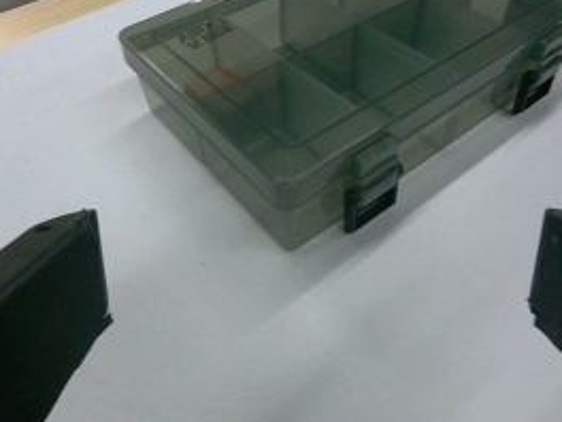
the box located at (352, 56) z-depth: 23.4 cm
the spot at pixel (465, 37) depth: 23.2 cm
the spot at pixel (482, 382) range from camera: 15.7 cm
